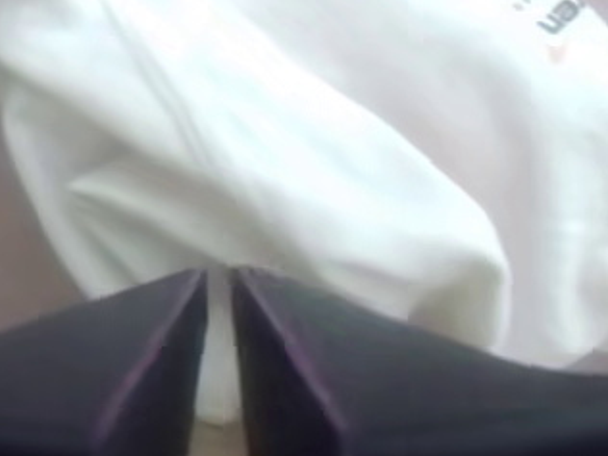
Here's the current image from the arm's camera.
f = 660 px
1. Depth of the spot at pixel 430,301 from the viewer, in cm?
15.9
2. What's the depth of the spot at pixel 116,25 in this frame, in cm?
16.2
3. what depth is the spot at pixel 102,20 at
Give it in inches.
6.4
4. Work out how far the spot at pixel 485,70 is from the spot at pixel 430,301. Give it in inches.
2.5
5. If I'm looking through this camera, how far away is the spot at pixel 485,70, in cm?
17.2
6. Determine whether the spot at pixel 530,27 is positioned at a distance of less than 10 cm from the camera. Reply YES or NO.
NO
